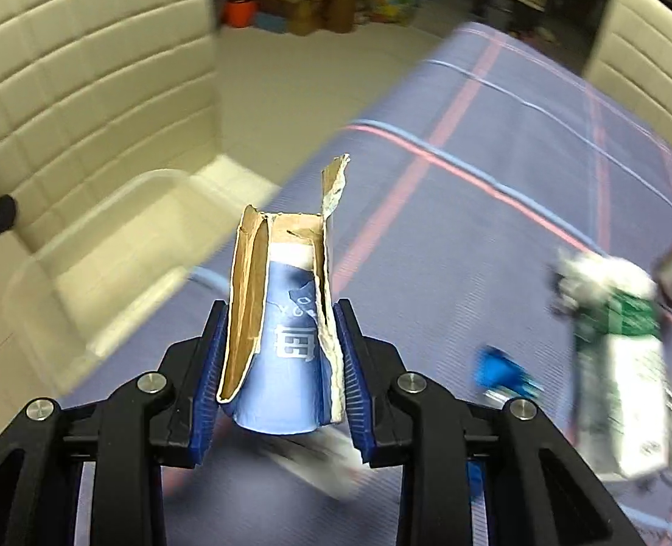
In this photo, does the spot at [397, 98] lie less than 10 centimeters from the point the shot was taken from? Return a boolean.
false

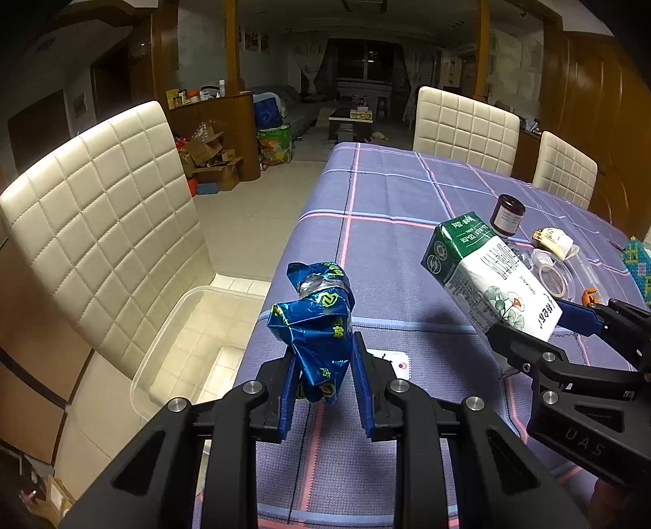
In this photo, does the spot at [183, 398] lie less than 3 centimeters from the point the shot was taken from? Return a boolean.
false

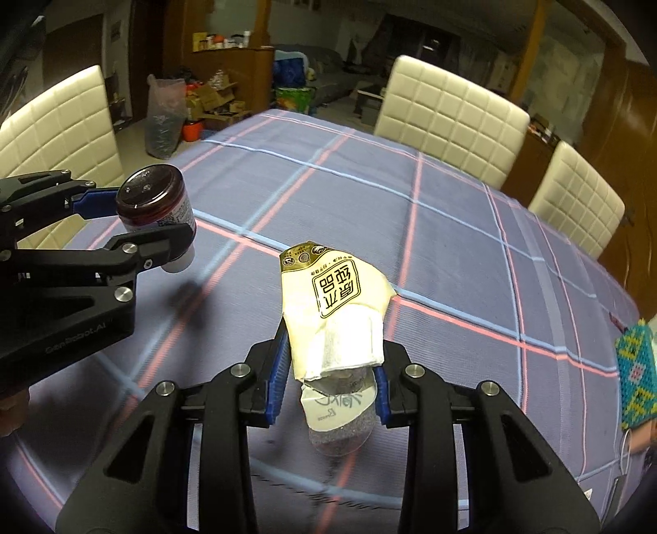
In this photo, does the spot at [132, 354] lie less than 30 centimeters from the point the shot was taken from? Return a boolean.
true

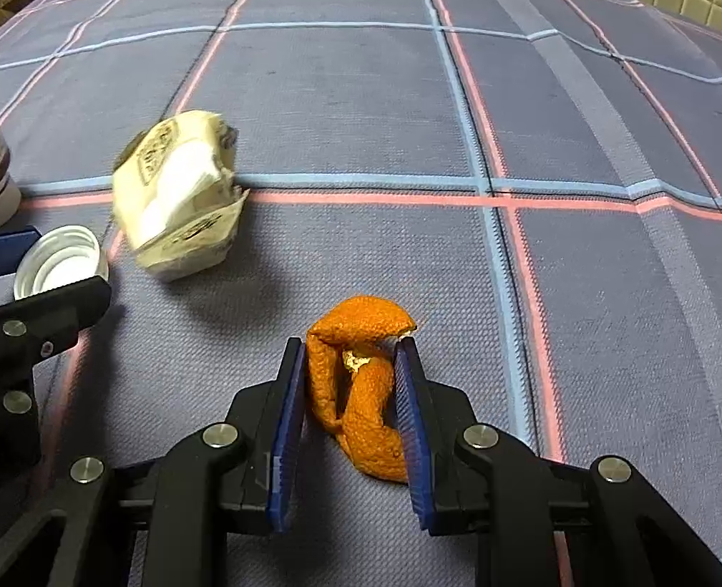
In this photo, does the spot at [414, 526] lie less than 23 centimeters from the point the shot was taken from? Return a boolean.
true

